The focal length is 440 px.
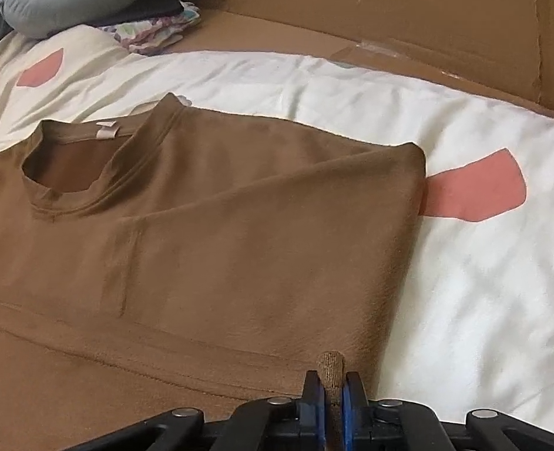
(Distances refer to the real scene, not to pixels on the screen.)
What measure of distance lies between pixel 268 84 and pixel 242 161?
0.394ft

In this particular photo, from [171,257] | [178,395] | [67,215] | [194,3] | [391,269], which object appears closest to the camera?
[178,395]

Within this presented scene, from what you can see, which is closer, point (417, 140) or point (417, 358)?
point (417, 358)

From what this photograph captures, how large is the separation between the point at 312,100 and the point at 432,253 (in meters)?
0.172

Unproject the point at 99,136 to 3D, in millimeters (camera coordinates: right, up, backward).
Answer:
(-164, 84, -377)

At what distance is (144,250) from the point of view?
0.847 feet

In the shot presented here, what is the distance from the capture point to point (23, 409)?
7.40 inches

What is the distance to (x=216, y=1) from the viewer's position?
63.6 centimetres

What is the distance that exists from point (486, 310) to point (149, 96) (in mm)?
363

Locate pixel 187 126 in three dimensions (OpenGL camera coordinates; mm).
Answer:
(-70, 77, -329)

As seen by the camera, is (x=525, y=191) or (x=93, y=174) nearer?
(x=525, y=191)

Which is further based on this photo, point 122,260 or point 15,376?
point 122,260

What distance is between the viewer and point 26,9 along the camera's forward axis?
50.5 cm

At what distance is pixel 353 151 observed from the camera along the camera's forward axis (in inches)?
10.31

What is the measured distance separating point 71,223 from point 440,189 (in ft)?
0.846

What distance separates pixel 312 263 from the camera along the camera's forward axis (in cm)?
21.5

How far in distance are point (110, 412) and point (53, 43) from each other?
54.1 centimetres

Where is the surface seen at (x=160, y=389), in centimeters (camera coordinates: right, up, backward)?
(-5.2, -6.8, -17.5)

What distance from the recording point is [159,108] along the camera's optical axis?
0.337 metres

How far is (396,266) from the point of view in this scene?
0.205 meters

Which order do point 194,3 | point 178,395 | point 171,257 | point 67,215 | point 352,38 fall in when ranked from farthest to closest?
point 194,3
point 352,38
point 67,215
point 171,257
point 178,395

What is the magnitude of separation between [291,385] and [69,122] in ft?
1.312

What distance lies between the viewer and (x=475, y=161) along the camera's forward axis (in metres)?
0.249
